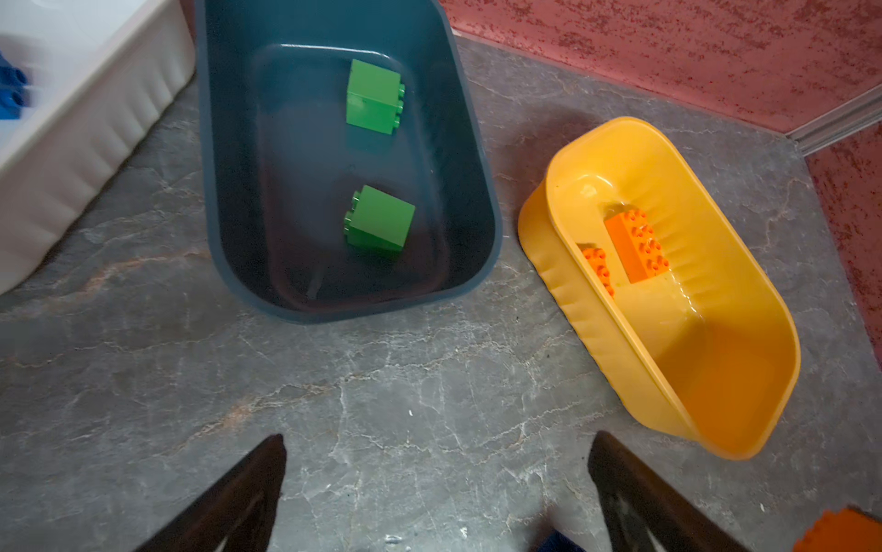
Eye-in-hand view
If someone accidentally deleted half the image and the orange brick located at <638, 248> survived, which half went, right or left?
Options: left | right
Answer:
left
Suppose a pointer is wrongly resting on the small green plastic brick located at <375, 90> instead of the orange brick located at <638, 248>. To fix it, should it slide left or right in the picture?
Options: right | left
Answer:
right
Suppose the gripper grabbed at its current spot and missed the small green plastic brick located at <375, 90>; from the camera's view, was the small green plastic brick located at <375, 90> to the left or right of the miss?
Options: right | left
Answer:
left
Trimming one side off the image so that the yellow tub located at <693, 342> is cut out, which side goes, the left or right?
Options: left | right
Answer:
right
